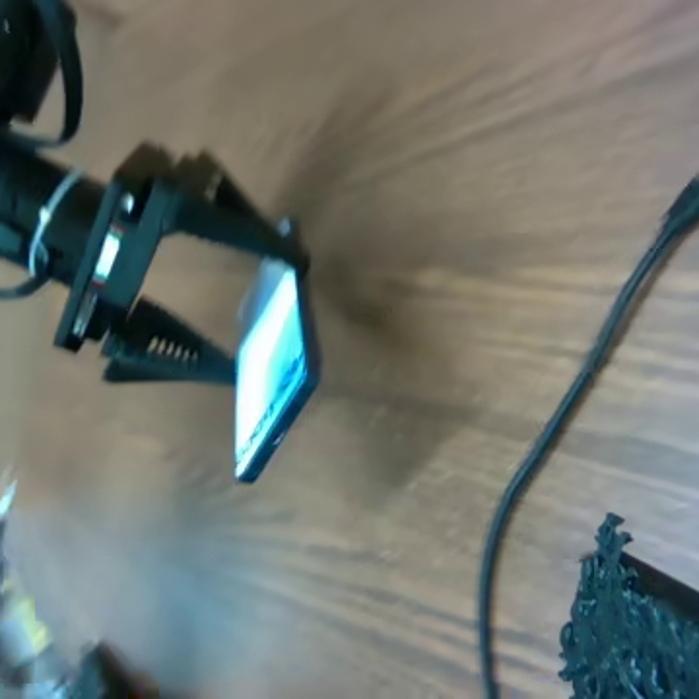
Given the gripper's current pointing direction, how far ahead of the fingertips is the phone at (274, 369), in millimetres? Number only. 184
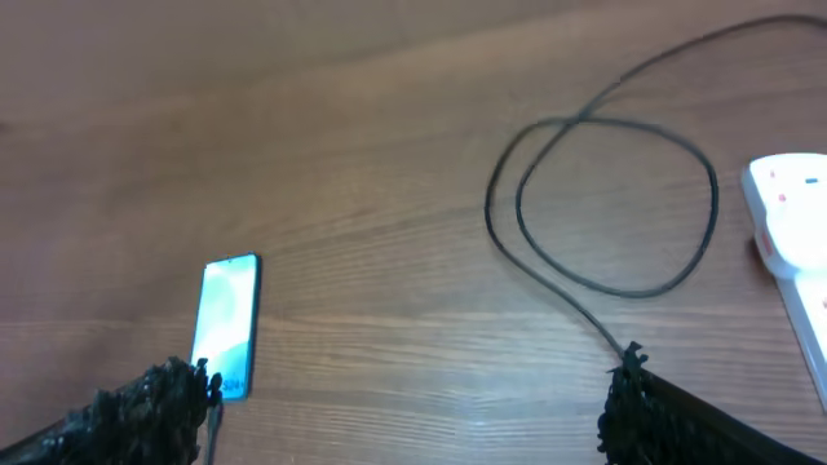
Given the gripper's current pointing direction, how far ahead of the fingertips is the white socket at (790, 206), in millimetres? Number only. 210
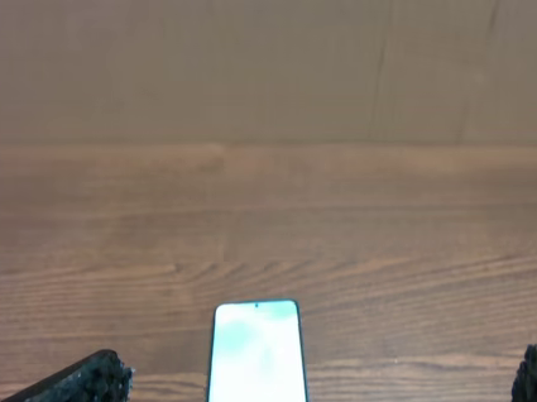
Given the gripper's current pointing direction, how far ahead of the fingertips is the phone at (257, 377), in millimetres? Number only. 164
